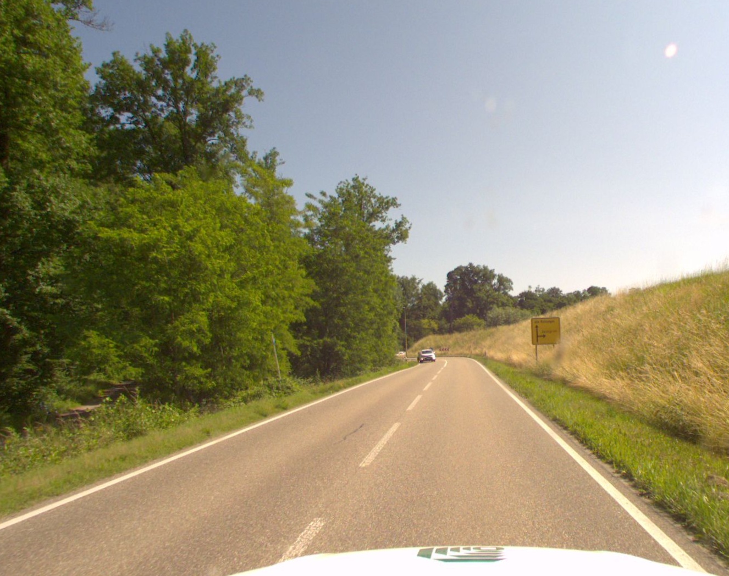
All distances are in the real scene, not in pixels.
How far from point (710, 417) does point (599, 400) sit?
442 centimetres

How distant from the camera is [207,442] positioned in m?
9.07

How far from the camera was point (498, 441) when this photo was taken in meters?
7.94

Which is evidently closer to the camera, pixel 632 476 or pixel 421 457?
pixel 632 476

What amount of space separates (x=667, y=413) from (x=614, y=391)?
3.69 meters

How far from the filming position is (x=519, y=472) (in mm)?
5887

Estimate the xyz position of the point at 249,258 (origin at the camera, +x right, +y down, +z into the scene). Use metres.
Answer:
(-4.04, -1.00, 20.96)

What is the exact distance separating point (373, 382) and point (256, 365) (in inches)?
201

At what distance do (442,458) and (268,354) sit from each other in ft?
51.4

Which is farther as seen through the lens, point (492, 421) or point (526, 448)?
point (492, 421)

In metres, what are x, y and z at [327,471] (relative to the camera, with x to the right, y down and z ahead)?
(-0.41, 2.21, 6.47)

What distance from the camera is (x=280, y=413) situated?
12956 mm

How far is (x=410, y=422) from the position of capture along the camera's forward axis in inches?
407

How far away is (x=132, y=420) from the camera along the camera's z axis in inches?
607

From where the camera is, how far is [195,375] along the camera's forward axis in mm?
17487

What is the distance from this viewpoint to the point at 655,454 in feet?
19.6

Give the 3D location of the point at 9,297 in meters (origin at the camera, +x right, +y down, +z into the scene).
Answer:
(-14.27, 0.57, 24.87)

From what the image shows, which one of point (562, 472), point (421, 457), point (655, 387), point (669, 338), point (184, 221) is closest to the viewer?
point (562, 472)

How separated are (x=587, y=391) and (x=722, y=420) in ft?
26.7

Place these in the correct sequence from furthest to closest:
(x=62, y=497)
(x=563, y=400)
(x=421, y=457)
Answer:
(x=563, y=400) → (x=421, y=457) → (x=62, y=497)

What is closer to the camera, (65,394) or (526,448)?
(526,448)

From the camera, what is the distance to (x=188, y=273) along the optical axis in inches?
738

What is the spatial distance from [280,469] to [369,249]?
29624 mm
